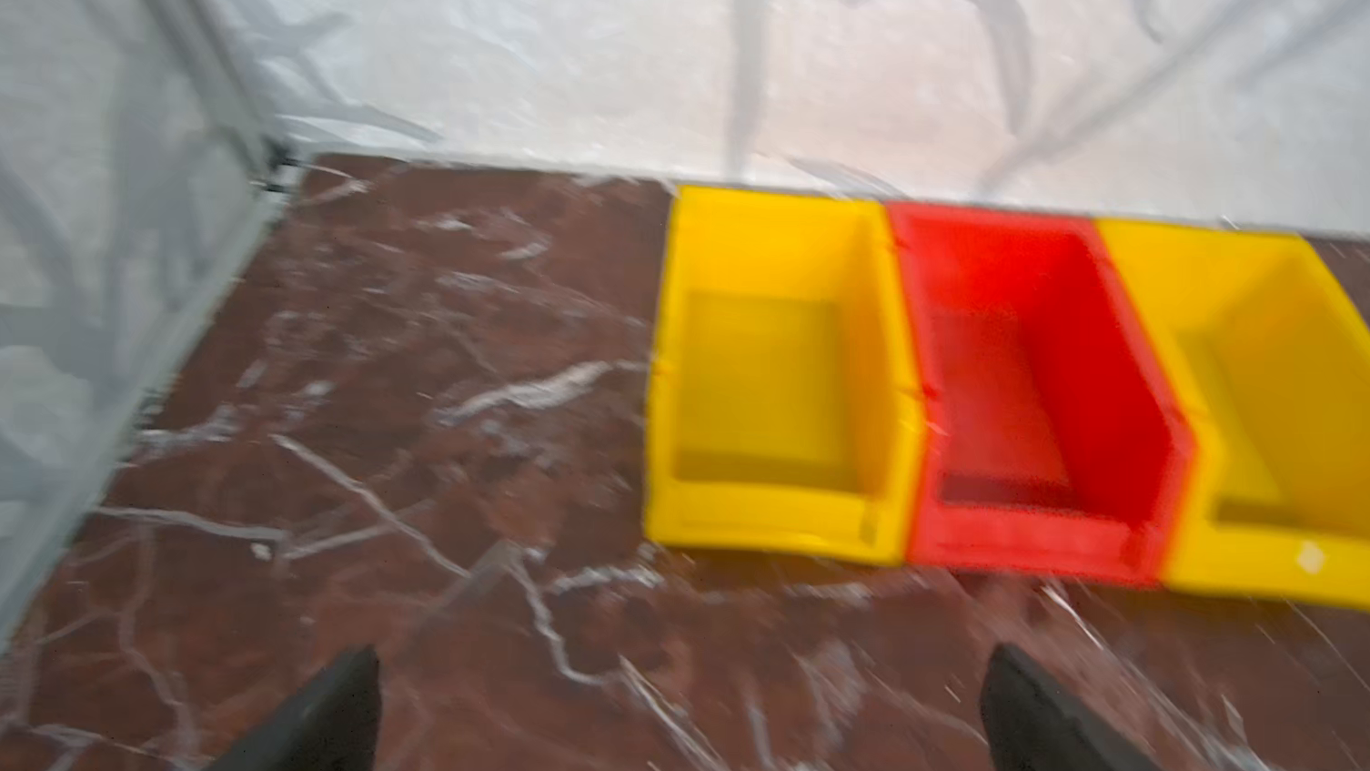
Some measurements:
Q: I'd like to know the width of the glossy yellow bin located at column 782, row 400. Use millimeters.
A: Approx. 123 mm.
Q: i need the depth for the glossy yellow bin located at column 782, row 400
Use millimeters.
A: Approx. 366 mm.
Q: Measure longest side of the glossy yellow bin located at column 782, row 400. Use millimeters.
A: Approx. 182 mm.
